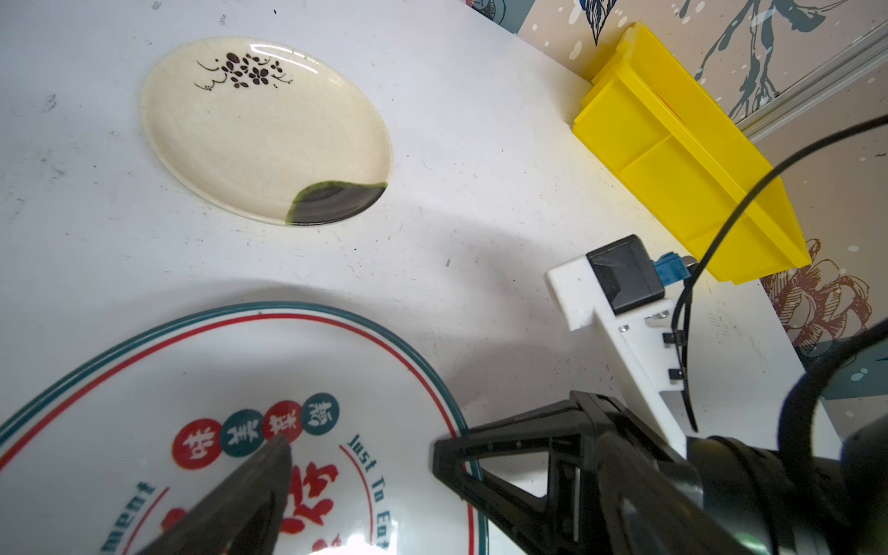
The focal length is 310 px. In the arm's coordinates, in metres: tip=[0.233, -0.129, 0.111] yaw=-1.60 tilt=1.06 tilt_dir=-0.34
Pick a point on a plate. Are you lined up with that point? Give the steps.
Plate: at (263, 130)
Spot straight below the gripper: (364, 451)
Gap right in the image ≈ -0.093 m
Gap up in the image ≈ 0.189 m
Image right, in the arm's axes = (cos(yaw), sin(yaw)) = (cos(-1.60), sin(-1.60)) = (-0.029, -1.000)
Image up, in the arm's axes = (-sin(yaw), cos(yaw)) = (1.000, -0.029)
Move = gap right × image right + gap up × image up = -0.093 × (-0.029, -1.000) + 0.189 × (1.000, -0.029) = (0.192, 0.088) m
New position = tip + move = (0.233, -0.129) + (0.192, 0.088) = (0.425, -0.041) m
Length of the move = √(0.192² + 0.088²) = 0.211 m
Lined up (within 0.02 m)? 0.211 ≥ 0.02, so no
